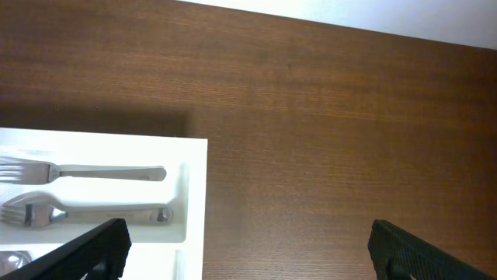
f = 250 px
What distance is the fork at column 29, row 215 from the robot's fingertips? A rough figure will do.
0.32 m
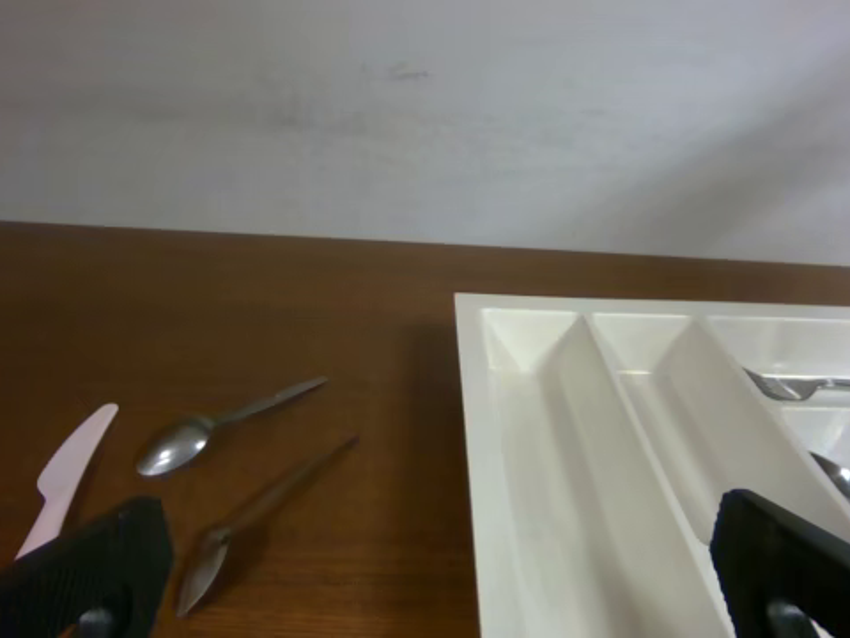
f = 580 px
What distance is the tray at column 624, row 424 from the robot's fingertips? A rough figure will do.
0.25 m
